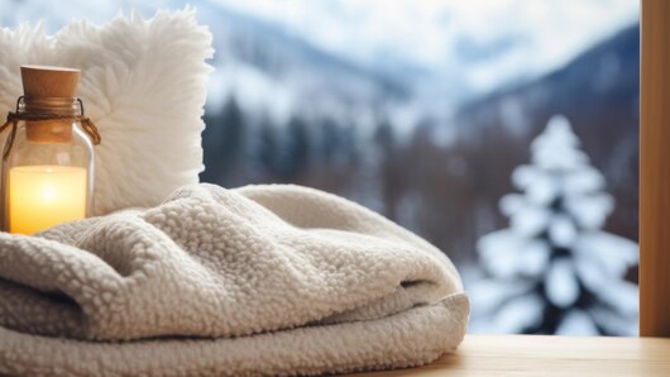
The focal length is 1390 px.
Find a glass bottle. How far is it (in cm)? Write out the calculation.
Pixel: (47, 156)
Opposite edges: (41, 229), (53, 67)
Size in the image = √((53 − 41)² + (229 − 67)²) = 162 px
Real size ≈ 15.2 cm
Depth = focal length × real size ÷ size in the image = 1390 × 15.2 ÷ 162 = 130.4 cm
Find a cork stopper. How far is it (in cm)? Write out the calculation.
Pixel: (41, 103)
Opposite edges: (48, 66), (49, 142)
Size in the image = √((49 − 48)² + (142 − 66)²) = 76 px
Real size ≈ 7.0 cm
Depth = focal length × real size ÷ size in the image = 1390 × 7.0 ÷ 76 = 128.0 cm
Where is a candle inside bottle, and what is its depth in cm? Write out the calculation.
Pixel: (44, 196)
Opposite edges: (9, 208), (86, 184)
Size in the image = √((86 − 9)² + (208 − 184)²) = 81 px
Real size ≈ 7.6 cm
Depth = focal length × real size ÷ size in the image = 1390 × 7.6 ÷ 81 = 130.4 cm
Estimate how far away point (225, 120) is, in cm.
183.1
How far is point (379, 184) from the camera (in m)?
1.834
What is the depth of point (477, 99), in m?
1.803
